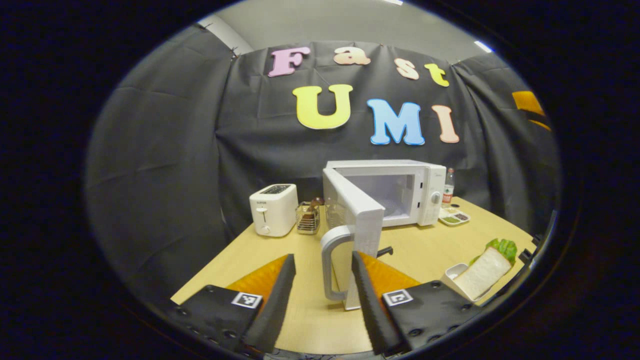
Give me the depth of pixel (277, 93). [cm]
80.8 centimeters
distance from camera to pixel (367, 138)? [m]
0.838 meters
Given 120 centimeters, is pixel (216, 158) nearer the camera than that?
yes
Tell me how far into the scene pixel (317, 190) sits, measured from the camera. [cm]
89.7 centimeters
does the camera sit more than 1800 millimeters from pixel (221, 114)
no
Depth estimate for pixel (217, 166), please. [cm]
81.0 centimeters
